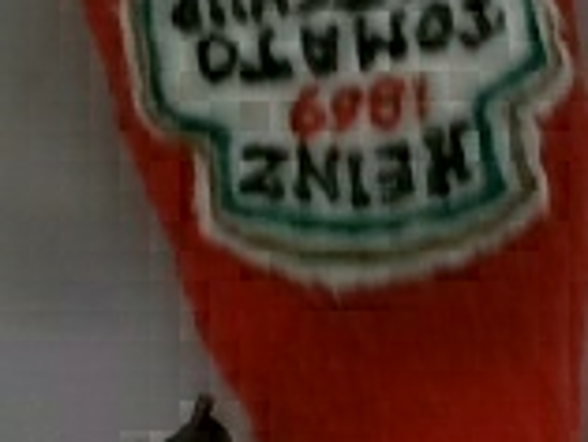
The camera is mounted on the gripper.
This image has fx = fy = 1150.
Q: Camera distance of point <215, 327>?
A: roughly 18.4 centimetres
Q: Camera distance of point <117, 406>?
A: roughly 19.8 centimetres
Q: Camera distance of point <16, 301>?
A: roughly 20.0 centimetres
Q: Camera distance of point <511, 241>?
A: roughly 17.7 centimetres
